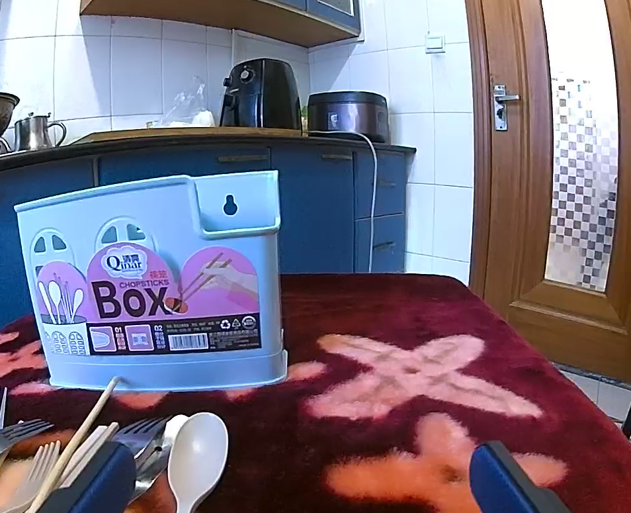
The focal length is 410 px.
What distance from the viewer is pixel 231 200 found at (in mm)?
298

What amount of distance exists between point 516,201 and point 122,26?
1530 millimetres

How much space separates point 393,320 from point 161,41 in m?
1.374

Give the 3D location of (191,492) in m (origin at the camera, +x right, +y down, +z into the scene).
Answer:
(-0.052, 0.096, 0.141)

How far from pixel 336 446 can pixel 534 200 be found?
4.735 ft

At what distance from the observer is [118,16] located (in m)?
1.104

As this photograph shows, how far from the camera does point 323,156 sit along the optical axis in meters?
1.212

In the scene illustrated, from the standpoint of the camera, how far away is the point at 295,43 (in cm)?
173.0

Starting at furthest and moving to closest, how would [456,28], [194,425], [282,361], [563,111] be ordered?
[456,28]
[563,111]
[282,361]
[194,425]

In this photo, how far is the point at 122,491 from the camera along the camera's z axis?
0.275ft

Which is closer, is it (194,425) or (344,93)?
(194,425)

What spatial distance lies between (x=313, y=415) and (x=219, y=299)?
0.304ft

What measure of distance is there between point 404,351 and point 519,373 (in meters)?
0.091

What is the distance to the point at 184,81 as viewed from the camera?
1356 mm

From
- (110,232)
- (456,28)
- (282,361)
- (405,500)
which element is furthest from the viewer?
(456,28)

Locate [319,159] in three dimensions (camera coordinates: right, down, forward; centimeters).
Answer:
(1.2, -29.3, 120.2)

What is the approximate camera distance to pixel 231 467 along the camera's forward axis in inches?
6.59

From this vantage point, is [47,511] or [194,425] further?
[194,425]

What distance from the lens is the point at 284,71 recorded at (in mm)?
1278

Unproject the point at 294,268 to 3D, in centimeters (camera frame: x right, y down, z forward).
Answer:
(-6.2, 3.4, 117.0)

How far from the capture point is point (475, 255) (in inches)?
60.12

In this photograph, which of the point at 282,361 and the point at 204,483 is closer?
the point at 204,483

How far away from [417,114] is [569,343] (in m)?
1.085
